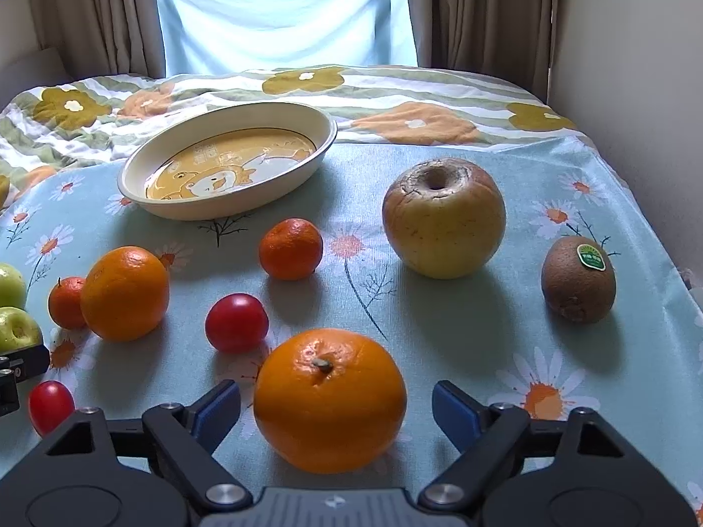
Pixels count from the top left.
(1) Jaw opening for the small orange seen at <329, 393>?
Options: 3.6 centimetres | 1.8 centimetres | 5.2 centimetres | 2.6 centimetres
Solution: 5.2 centimetres
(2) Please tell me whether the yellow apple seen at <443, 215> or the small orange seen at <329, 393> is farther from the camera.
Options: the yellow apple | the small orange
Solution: the yellow apple
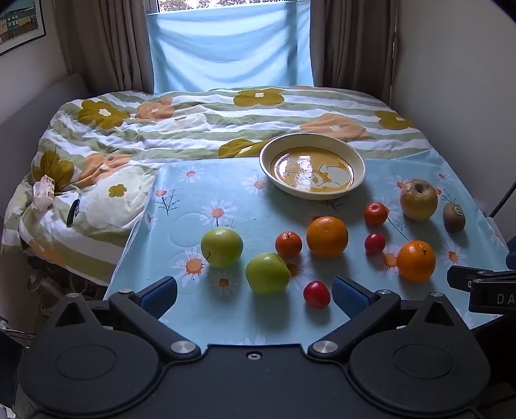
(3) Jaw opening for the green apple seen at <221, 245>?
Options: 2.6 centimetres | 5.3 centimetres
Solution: 5.3 centimetres
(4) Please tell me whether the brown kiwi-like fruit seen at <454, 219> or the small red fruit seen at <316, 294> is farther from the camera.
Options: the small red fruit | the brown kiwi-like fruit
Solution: the brown kiwi-like fruit
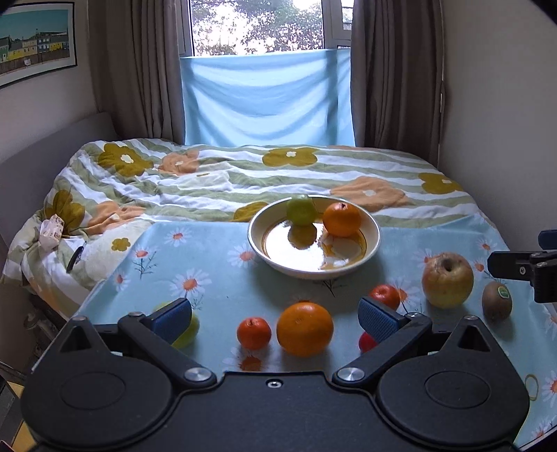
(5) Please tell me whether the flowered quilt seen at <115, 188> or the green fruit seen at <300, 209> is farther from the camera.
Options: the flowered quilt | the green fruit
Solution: the flowered quilt
